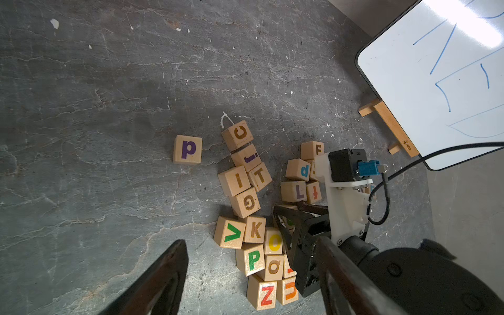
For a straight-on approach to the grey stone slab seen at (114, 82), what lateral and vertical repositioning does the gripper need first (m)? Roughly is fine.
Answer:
left: 0.16, up: 0.06
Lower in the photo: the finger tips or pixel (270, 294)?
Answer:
pixel (270, 294)
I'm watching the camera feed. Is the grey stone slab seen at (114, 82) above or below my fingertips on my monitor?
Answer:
above
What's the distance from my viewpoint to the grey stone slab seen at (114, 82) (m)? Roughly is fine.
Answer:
0.21
